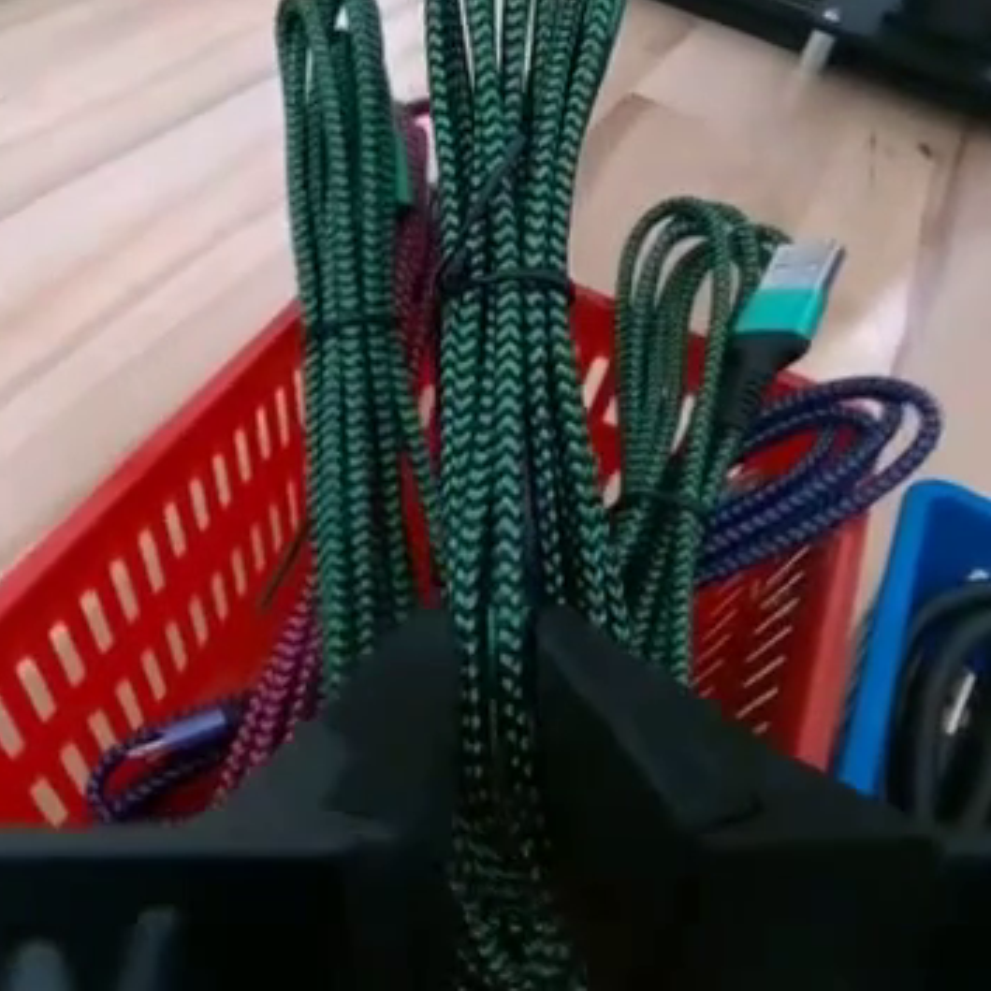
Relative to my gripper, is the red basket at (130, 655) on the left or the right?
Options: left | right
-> left
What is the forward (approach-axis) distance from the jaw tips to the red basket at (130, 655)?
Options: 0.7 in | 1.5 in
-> 1.5 in
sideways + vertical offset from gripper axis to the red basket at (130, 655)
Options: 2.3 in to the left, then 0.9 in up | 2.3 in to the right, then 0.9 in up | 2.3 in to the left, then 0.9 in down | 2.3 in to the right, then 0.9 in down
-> 2.3 in to the left, then 0.9 in down
